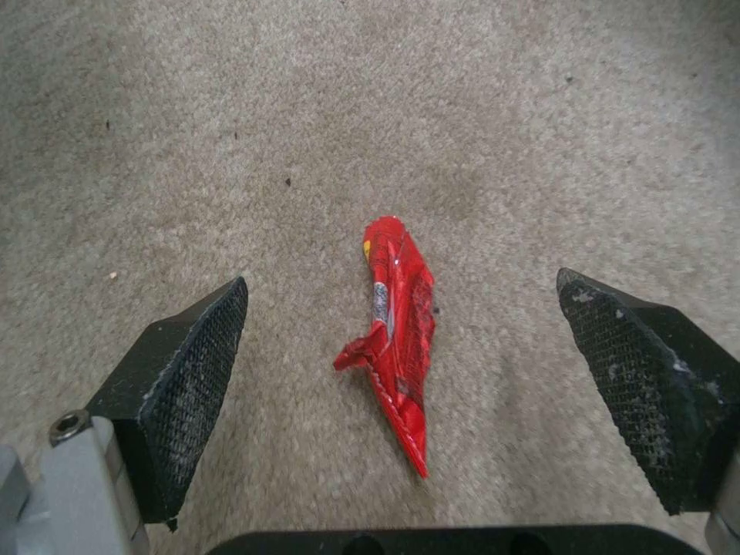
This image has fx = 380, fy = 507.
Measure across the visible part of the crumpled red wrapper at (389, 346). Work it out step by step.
True size ≈ 3.4 cm
Edge pixels: (347, 344), (431, 348)
Apparent size = √((431 − 347)² + (348 − 344)²) = 84 px
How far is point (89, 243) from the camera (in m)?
0.162
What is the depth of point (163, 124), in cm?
18.3
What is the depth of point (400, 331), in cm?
14.0
